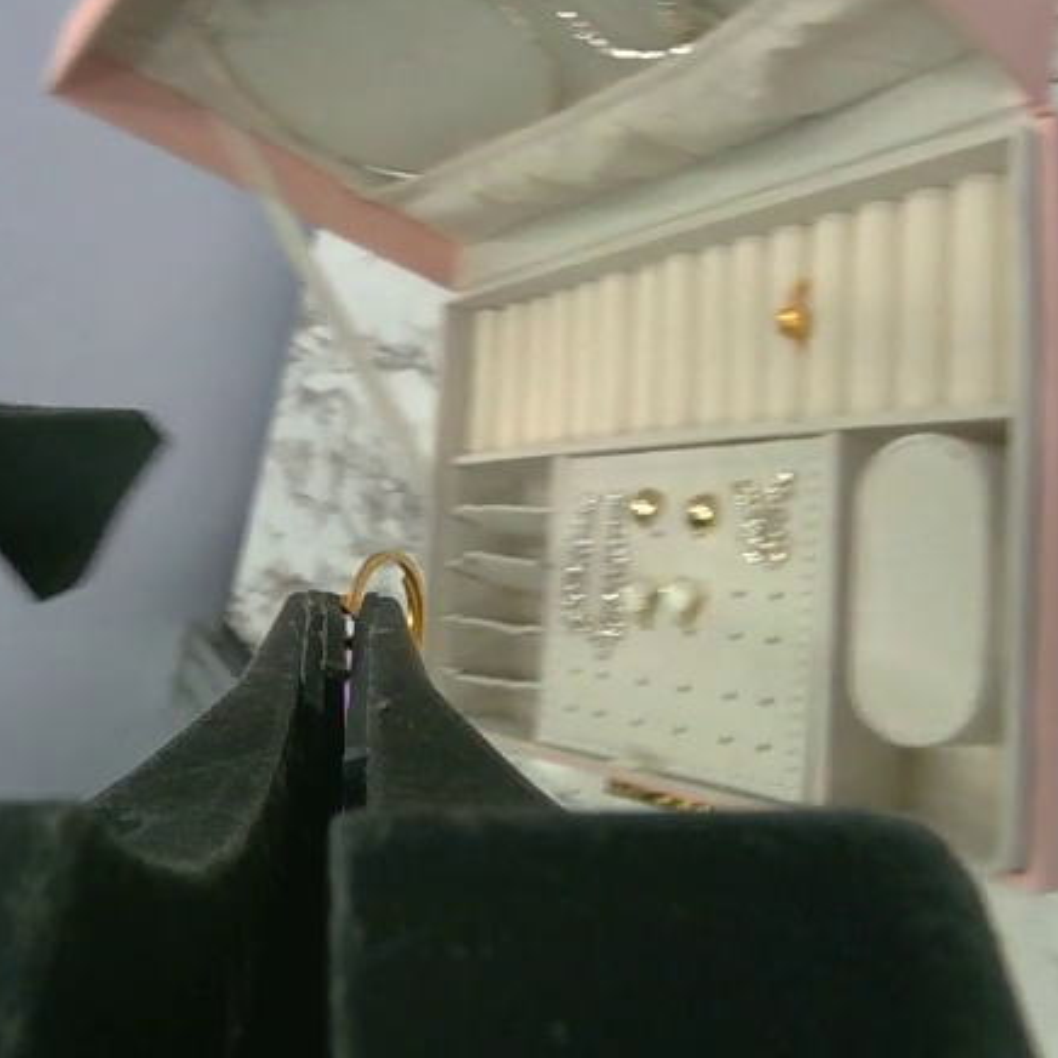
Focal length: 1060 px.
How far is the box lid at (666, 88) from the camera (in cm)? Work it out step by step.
Real size ≈ 27.8 cm
Edges: (52, 88), (1047, 88)
Size in pixels = 1047 - 52 = 995 px
Depth = focal length * real size / size in pixels = 1060 * 27.8 / 995 = 29.6 cm
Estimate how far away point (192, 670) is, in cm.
80.8
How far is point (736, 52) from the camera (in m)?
0.254
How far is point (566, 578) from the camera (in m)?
0.349
